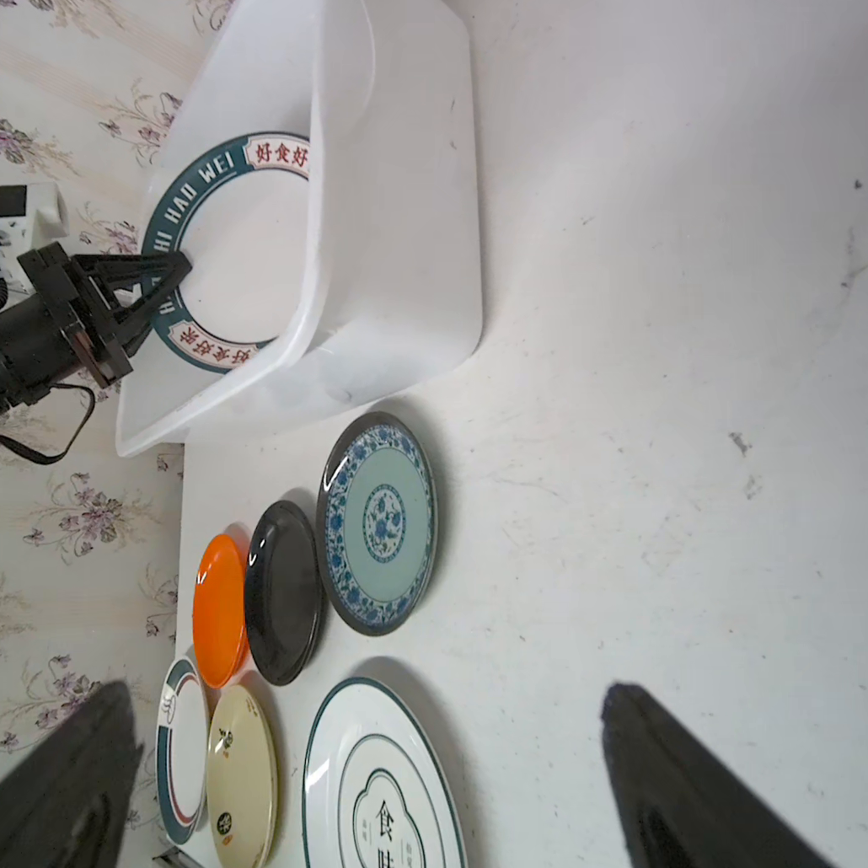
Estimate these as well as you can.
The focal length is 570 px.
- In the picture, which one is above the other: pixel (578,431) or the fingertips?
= pixel (578,431)
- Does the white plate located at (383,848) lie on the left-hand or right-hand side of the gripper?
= right
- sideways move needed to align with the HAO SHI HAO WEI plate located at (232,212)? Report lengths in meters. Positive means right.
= -0.106
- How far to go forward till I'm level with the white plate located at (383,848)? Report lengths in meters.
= 0.153
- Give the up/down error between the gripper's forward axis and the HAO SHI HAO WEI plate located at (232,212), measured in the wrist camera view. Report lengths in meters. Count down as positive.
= -0.002
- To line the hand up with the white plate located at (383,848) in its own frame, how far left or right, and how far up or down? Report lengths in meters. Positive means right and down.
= (0.016, 0.344)
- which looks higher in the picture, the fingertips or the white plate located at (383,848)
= the fingertips
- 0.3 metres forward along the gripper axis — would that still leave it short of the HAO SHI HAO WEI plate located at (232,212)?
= yes
